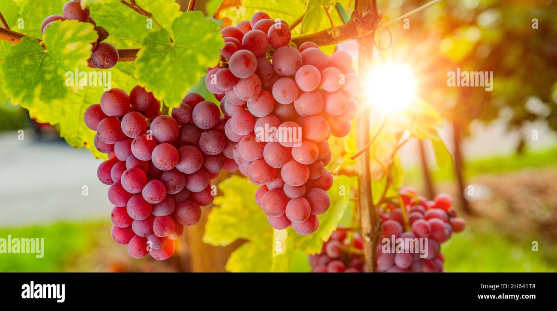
Looking at this photo, what's the depth of point (100, 123)? Give it in m. Tell me briefly.
Answer:
From the lens, point (100, 123) is about 0.405m away.
the depth at the red grape bunch @ (282, 116)? Give it in m. Answer in a sentence.
Answer:
Along the camera's viewing axis, the red grape bunch @ (282, 116) is 0.403m out.
Is it point (395, 229) or point (127, 215) that's farther from the camera? Answer in a sentence.
Answer:
Of point (395, 229) and point (127, 215), the one farther from the camera is point (395, 229).
Where along the depth axis is the vine leaf @ (178, 57), counting from the camera? Give it in m. Answer in a sentence.
Answer:
The distance between the camera and the vine leaf @ (178, 57) comes out to 0.376m.
